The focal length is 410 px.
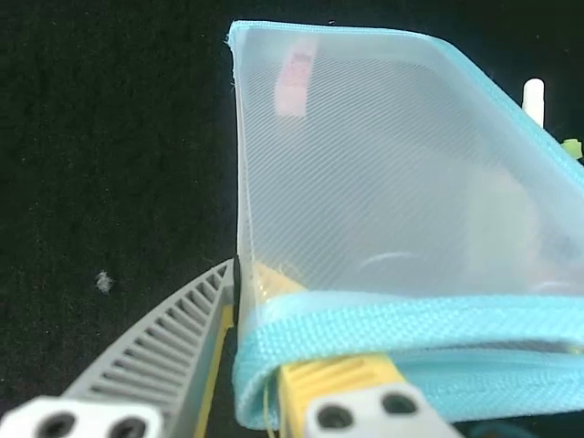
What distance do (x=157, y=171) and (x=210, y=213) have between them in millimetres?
40

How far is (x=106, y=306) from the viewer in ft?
0.791

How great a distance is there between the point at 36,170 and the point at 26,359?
108 millimetres

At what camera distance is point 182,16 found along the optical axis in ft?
0.830

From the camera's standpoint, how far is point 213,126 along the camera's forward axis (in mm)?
251

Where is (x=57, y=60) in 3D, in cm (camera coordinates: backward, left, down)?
(-24.6, 13.3, -9.1)

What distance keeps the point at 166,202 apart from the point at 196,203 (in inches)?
0.69

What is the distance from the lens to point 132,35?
0.250m

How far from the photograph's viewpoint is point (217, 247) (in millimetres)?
248

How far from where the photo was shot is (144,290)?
0.243 m

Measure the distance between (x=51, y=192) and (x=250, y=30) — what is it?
153 millimetres

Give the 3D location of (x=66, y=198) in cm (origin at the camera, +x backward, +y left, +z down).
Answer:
(-24.3, 12.6, -0.9)

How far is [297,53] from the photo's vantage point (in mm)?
250

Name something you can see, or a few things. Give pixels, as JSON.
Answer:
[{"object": "pouch", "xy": [383, 202]}]

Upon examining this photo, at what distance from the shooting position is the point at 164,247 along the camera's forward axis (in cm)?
24.5
